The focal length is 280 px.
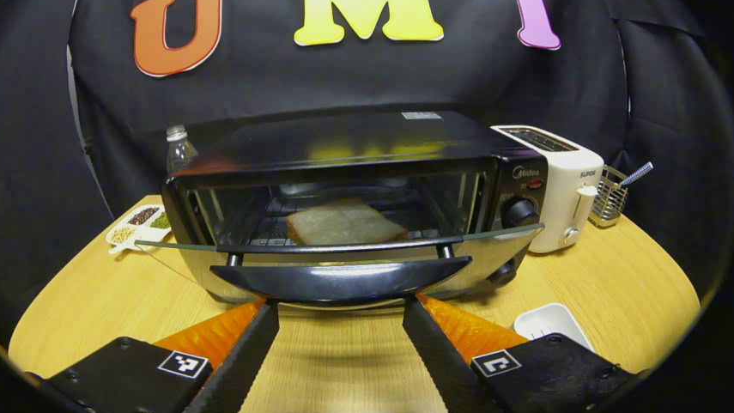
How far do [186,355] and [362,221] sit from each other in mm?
237

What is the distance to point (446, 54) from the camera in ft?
1.660

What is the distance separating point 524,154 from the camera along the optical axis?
0.191 metres

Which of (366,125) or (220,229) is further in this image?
(366,125)

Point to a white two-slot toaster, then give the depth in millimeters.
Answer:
(558, 185), 276 millimeters

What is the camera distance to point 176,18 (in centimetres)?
36.9

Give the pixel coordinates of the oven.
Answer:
[348, 203]

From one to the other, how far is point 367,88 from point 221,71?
12.79 inches

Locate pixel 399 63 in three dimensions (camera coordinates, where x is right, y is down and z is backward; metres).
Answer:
(0.076, -0.343, -0.508)

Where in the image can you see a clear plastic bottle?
[178, 148]

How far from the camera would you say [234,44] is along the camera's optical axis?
0.439m

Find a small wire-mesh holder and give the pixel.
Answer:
[609, 196]

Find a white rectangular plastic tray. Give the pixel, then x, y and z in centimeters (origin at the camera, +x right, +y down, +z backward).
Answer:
[552, 320], at (19.4, 14.0, -21.3)

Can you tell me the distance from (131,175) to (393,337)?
2.475ft

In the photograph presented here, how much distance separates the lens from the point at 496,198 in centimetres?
20.3

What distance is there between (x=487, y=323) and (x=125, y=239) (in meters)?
0.530

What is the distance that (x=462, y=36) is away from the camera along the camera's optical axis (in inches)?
19.21

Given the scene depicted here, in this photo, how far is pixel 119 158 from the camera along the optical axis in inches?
19.86

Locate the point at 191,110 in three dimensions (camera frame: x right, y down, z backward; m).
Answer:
(-0.388, -0.236, -0.483)

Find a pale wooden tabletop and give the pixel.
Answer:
[605, 288]

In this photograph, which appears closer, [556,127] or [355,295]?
[355,295]

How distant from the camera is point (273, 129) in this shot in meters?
0.303

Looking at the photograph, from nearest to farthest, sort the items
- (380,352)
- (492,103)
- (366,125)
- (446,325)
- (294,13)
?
(446,325) → (380,352) → (366,125) → (294,13) → (492,103)
